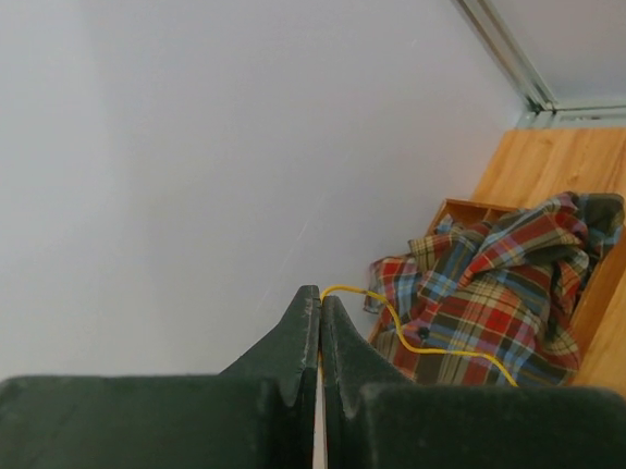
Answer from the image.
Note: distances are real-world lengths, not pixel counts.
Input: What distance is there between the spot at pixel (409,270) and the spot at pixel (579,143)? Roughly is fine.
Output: 32 centimeters
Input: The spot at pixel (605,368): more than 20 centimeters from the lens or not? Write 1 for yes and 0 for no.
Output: 1
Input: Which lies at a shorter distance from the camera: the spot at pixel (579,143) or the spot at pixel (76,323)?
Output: the spot at pixel (76,323)
